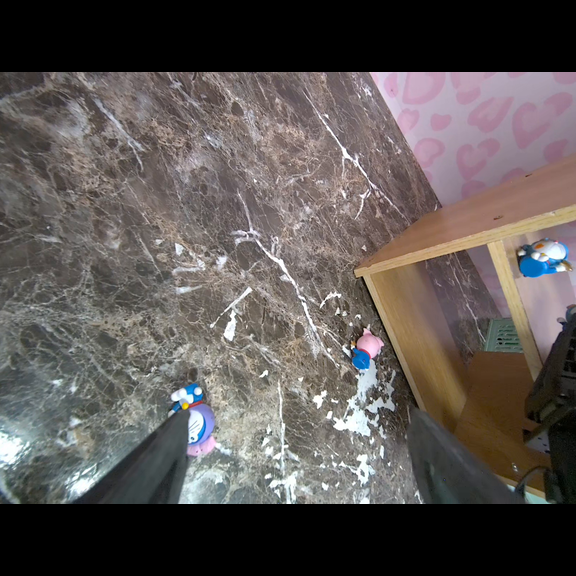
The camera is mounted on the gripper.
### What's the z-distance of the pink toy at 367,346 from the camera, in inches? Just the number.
12.3

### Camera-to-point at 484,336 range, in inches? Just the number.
21.9

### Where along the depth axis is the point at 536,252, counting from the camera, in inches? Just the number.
8.4

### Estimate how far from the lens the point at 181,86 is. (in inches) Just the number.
10.0

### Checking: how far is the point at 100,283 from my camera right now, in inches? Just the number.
7.8

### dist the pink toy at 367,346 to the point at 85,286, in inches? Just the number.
11.5

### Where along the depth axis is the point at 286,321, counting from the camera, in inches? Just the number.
10.9

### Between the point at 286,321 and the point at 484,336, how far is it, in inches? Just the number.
21.9

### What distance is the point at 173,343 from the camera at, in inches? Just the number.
8.5

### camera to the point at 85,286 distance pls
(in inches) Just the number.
7.6

